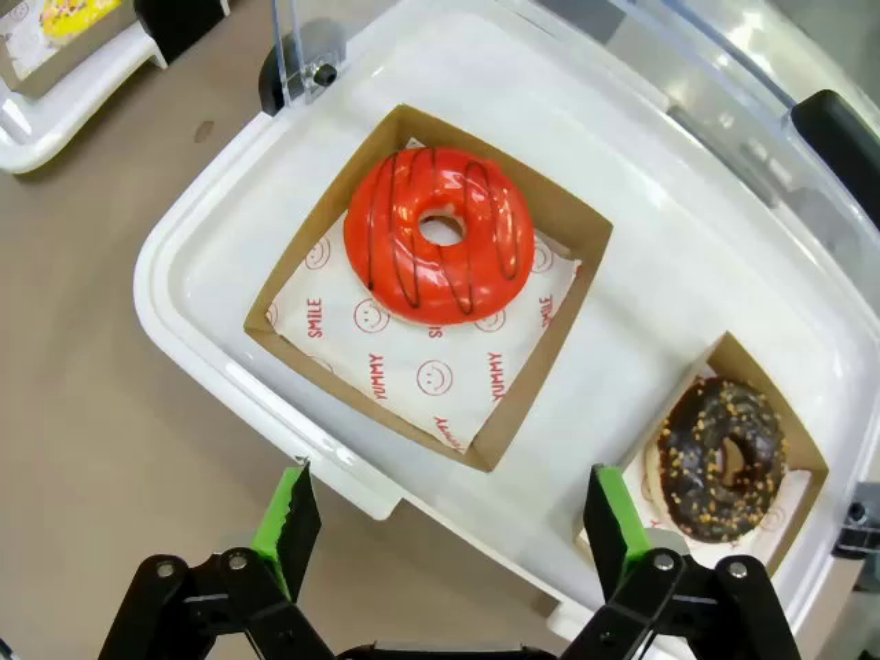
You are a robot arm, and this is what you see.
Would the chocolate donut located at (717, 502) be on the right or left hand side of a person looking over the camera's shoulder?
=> Right
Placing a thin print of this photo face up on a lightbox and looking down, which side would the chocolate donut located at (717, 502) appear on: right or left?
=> Right
